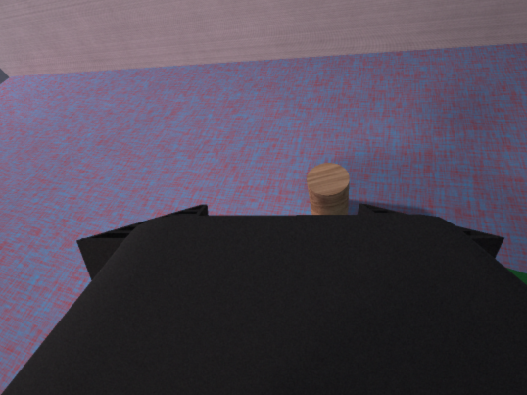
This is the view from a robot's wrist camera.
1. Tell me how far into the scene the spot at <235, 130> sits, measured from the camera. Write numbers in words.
forty-seven centimetres
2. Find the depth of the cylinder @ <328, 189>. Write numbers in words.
twenty-seven centimetres
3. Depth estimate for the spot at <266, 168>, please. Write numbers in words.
forty centimetres
